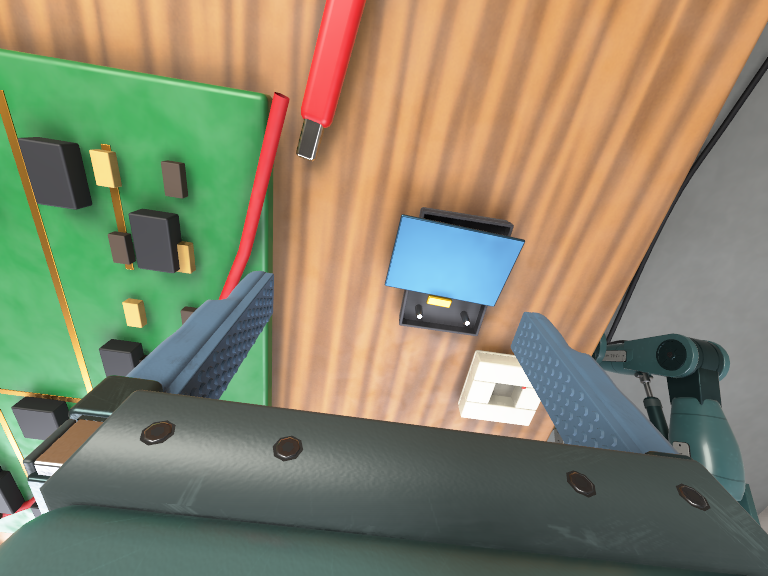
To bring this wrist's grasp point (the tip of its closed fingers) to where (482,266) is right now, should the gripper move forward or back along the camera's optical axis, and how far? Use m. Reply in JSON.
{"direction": "forward", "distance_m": 0.181}

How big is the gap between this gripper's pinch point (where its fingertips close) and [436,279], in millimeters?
198

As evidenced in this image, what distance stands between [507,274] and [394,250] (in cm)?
11.5

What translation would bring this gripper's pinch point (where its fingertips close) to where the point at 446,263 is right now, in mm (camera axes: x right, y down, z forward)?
(55, -35, 181)

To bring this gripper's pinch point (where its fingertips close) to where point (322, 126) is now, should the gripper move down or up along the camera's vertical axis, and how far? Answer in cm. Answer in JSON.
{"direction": "up", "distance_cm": 15.1}

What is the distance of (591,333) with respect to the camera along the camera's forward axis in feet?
1.309

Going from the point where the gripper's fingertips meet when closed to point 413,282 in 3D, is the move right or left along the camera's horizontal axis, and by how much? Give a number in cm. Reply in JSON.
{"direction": "right", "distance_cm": 2.4}

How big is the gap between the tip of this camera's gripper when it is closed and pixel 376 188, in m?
0.210

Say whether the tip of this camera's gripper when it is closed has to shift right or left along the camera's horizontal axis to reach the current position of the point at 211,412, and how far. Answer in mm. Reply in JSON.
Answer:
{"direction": "left", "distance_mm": 37}

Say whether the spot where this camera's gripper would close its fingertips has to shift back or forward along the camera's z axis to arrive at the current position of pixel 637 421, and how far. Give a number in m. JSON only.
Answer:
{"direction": "back", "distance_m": 0.058}

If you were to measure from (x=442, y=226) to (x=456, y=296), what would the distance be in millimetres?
81

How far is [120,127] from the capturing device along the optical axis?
289 millimetres

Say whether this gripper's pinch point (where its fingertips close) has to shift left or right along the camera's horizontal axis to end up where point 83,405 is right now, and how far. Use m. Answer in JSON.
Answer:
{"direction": "left", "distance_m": 0.066}

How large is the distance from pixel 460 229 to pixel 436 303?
0.083 meters

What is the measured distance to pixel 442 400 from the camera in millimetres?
450

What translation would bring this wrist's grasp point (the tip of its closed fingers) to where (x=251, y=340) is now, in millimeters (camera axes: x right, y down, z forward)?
(-55, 9, -28)

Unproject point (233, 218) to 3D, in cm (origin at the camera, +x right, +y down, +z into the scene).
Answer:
(-14.3, -6.6, 32.2)

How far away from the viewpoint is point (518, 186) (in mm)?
327

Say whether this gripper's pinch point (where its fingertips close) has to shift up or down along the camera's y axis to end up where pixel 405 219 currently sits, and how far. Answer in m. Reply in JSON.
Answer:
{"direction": "up", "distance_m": 0.074}

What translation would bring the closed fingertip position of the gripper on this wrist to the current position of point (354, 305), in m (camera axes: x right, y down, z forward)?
(-0.040, 0.009, 0.237)
